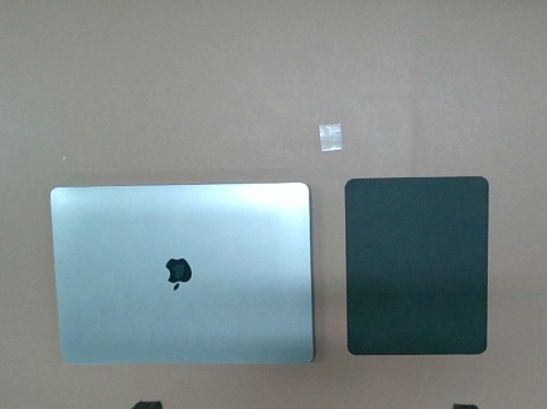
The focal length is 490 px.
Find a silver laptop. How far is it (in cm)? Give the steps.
Location: (177, 274)
Edges: (56, 277), (310, 272)
Span in pixels = √((310 − 56)² + (277 − 272)²) = 254 px
True span ≈ 30.4 cm
Depth = focal length × true span / span in pixels = 490 × 30.4 / 254 = 58.6 cm
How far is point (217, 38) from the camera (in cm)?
55.2
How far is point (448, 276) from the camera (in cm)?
56.6
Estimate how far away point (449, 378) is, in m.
0.58
